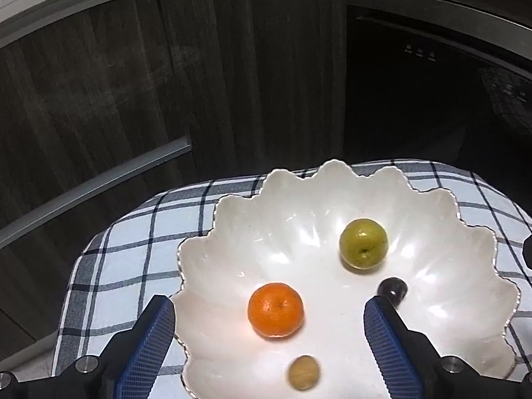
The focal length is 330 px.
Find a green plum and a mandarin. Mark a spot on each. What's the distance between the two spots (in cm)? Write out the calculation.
Green plum: at (362, 243), depth ≈ 28.4 cm
Mandarin: at (275, 310), depth ≈ 24.8 cm
Difference in the image plane ≈ 9.3 cm
Depth difference = 28.4 − 24.8 = 3.6 cm
Straight-line distance = √(difference in the image plane² + depth difference²) = √(9.3² + 3.6²) = 10.0 cm
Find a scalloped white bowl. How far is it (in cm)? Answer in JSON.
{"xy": [457, 226], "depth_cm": 27.3}
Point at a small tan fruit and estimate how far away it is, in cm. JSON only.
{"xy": [303, 373], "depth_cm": 22.3}
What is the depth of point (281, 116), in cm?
74.2
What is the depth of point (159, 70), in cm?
51.6
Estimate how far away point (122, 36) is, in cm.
43.9
